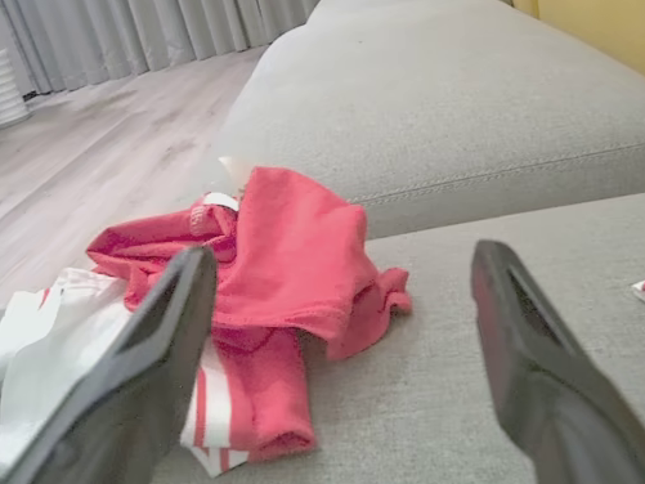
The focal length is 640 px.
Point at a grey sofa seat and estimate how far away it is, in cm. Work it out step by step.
Pixel: (440, 106)
Edges: (210, 150), (640, 75)
Size in pixels = √((640 − 210)² + (150 − 75)²) = 436 px
Physical size ≈ 49.6 cm
Distance = focal length × physical size / size in pixels = 640 × 49.6 / 436 = 72.8 cm
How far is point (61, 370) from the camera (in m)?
0.30
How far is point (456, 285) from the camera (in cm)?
34.1
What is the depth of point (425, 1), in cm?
135.3
